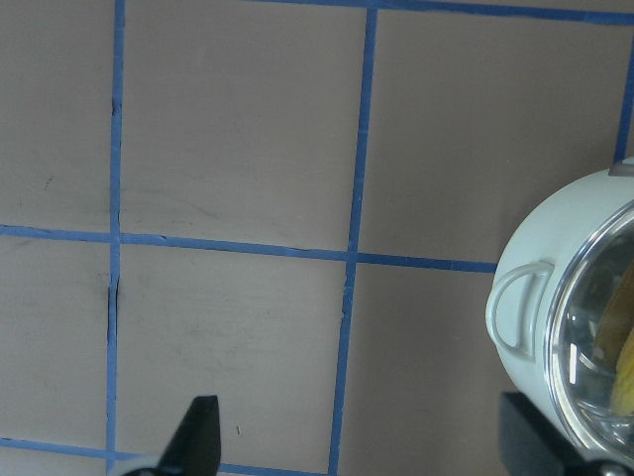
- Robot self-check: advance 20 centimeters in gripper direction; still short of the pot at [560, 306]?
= no
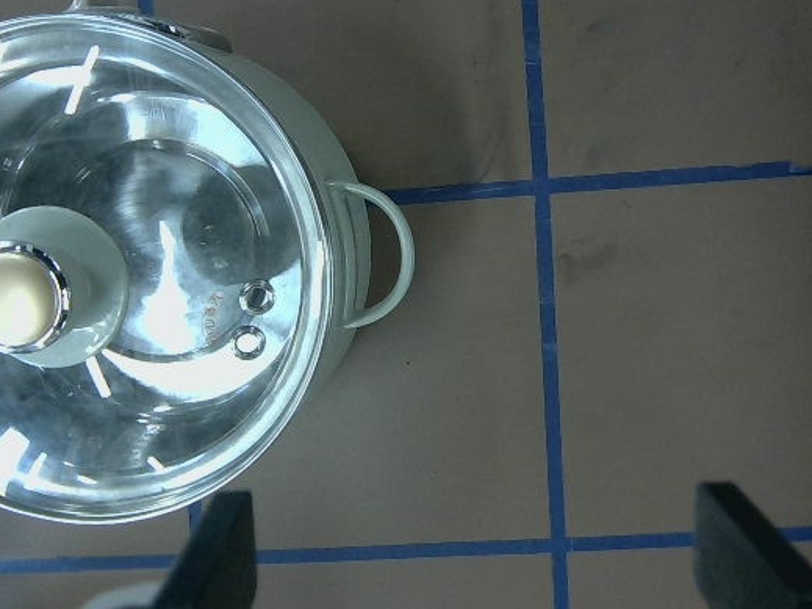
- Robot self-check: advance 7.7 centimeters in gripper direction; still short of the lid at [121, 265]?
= yes
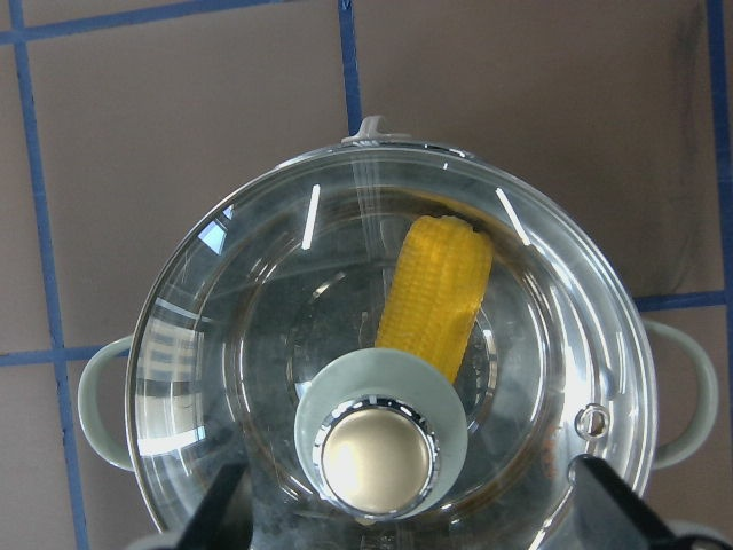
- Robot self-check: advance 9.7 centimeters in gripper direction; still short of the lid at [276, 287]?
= yes
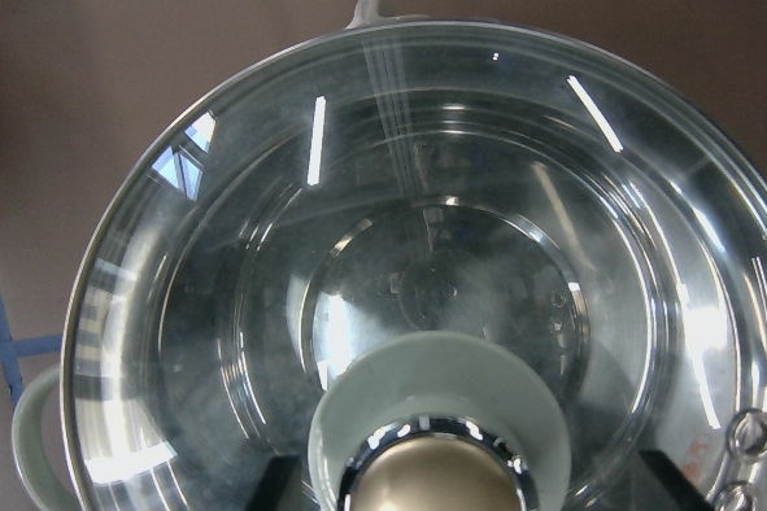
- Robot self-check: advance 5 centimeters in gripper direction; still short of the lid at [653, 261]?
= yes
